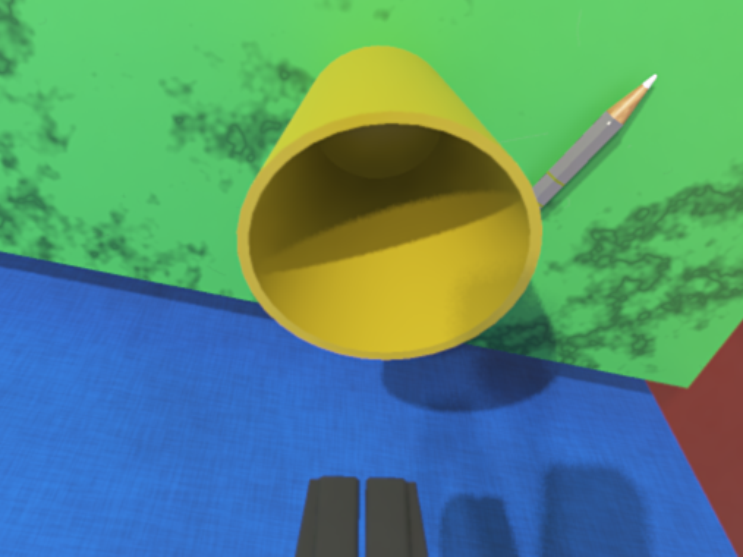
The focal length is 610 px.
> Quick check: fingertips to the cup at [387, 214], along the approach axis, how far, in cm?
Around 12.3 centimetres forward.
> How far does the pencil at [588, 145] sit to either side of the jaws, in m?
It's 0.084 metres right.
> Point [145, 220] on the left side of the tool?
Yep.
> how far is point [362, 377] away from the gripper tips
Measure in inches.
Estimated at 7.8 inches.
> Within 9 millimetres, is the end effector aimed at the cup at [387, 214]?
Nope.
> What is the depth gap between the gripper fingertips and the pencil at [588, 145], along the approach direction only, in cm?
14.3 centimetres forward.
